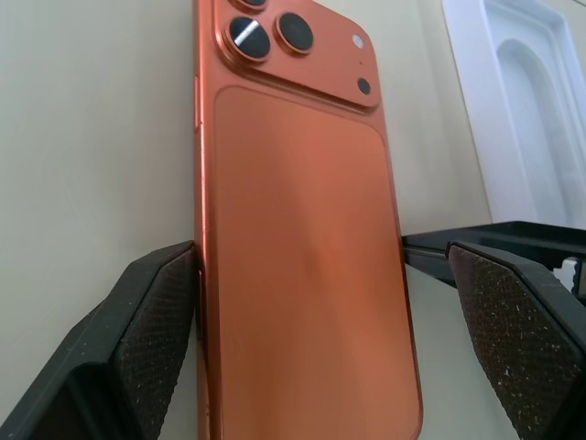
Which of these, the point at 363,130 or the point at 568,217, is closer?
the point at 363,130

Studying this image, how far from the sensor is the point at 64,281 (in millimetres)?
87

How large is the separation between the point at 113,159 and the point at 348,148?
74 millimetres

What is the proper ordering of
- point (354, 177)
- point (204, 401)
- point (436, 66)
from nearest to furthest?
point (204, 401)
point (354, 177)
point (436, 66)

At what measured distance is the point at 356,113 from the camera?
0.132 m

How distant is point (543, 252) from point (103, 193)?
13.7 cm

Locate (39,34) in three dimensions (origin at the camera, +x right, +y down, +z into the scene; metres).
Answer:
(-0.068, -0.050, 0.096)

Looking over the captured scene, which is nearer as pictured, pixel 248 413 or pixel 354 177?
pixel 248 413

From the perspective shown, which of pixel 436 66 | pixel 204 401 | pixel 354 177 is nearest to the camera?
pixel 204 401

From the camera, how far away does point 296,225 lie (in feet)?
0.345

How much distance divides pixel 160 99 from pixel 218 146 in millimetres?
29

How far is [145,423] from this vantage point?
0.063 m

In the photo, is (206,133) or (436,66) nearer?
(206,133)

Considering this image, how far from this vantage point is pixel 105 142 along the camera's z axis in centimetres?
9.7

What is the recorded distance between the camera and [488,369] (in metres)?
0.079

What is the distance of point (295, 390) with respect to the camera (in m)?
0.094

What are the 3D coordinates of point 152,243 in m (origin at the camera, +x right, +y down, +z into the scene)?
(-0.038, 0.006, 0.098)

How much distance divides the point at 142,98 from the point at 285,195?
50 mm

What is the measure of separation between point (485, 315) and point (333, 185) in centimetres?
5.8

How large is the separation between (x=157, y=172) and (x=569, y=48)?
0.951ft

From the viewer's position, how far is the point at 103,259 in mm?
92

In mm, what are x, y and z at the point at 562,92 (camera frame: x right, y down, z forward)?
(168, -80, 222)

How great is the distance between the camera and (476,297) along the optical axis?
0.086 meters
